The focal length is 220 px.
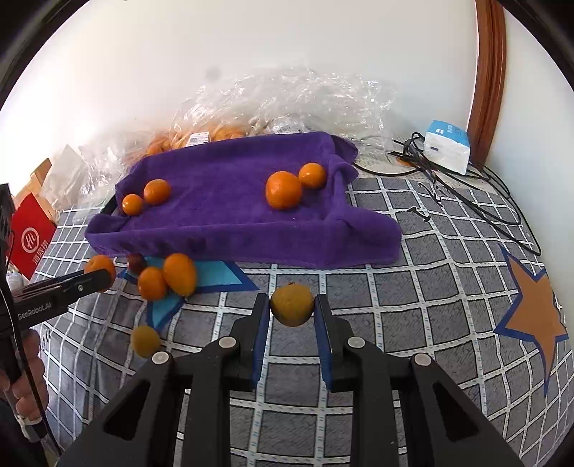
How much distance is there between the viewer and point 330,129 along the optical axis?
1.156ft

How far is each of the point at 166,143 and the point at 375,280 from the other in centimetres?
48.6

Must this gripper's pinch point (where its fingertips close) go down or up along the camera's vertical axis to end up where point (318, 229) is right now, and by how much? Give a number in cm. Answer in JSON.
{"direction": "up", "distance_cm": 4.9}

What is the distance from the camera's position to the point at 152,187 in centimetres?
25.4

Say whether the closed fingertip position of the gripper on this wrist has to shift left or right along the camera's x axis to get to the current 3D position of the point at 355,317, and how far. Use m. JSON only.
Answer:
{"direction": "right", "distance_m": 0.049}

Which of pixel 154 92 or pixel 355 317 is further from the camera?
pixel 154 92

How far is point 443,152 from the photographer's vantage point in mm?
294

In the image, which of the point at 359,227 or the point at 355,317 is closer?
the point at 355,317

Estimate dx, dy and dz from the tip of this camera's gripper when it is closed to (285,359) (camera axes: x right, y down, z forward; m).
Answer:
(-0.005, 0.045, 0.014)

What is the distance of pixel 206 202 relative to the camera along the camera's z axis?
0.264 metres

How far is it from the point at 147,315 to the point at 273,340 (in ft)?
0.400

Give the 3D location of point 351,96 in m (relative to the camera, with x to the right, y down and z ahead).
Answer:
(0.105, -0.258, 0.312)

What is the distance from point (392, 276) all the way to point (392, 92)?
34.4 centimetres

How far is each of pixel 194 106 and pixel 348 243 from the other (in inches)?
16.26

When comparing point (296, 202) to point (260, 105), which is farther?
point (260, 105)

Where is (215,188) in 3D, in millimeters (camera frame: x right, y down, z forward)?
(-104, -77, 282)

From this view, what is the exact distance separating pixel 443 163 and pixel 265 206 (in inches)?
12.68

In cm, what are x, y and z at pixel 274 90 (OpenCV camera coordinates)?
(-3.3, -29.5, 34.9)

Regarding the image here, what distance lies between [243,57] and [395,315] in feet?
1.667

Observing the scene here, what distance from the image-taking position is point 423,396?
4.6 cm

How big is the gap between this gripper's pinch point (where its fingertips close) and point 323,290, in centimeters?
5.7

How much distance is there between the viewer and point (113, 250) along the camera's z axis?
0.206 meters

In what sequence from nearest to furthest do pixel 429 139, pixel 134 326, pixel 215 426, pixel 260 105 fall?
1. pixel 215 426
2. pixel 134 326
3. pixel 429 139
4. pixel 260 105

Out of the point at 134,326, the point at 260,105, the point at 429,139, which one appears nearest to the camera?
the point at 134,326

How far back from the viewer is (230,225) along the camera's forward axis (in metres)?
0.187

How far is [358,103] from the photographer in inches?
12.69

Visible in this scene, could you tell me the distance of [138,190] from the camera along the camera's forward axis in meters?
0.295
